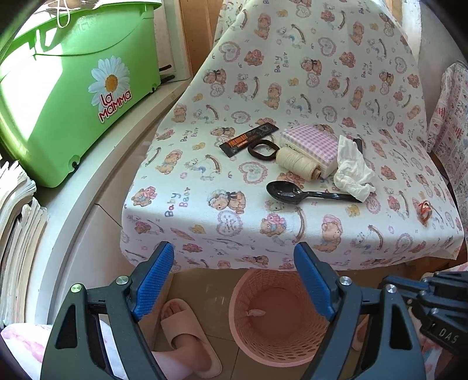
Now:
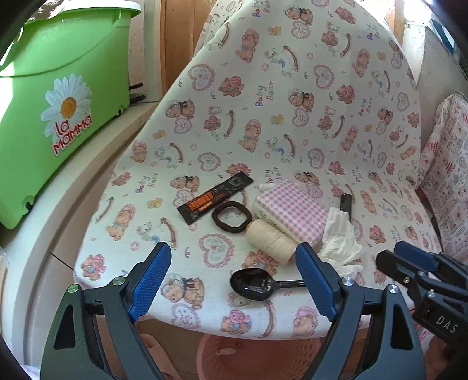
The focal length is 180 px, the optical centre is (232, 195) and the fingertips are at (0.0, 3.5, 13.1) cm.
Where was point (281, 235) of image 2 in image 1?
[303, 156]
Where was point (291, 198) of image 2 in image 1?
[309, 133]
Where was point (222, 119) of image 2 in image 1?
[249, 84]
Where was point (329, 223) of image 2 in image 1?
[340, 147]
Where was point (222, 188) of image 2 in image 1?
[254, 132]
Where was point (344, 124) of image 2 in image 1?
[350, 84]
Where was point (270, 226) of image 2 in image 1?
[294, 151]
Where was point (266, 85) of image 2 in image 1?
[282, 55]
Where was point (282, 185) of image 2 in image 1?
[301, 126]
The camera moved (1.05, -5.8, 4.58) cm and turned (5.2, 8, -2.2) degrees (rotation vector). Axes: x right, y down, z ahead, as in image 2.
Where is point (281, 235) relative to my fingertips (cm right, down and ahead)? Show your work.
In image 1: (303, 156)
Lens distortion: too large to triangulate
Estimated depth ≈ 14.9 cm
Right of the camera ≈ 4.2 cm
Down from the camera ≈ 3.5 cm
Offset = (right, down, depth) - fingertips = (4.2, 3.5, 14.9) - (0.0, 3.5, 13.1) = (4.2, 0.0, 1.8) cm
Would the fingertips close on that exact spot? no
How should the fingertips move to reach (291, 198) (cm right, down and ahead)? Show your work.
In image 1: (309, 133)
Lens distortion: too large to triangulate
Estimated depth ≈ 17.3 cm
Right of the camera ≈ 5.9 cm
Down from the camera ≈ 0.3 cm
Offset = (right, down, depth) - fingertips = (5.9, 0.3, 17.3) - (0.0, 3.5, 13.1) = (5.9, -3.2, 4.2) cm
Would the fingertips close on that exact spot? no
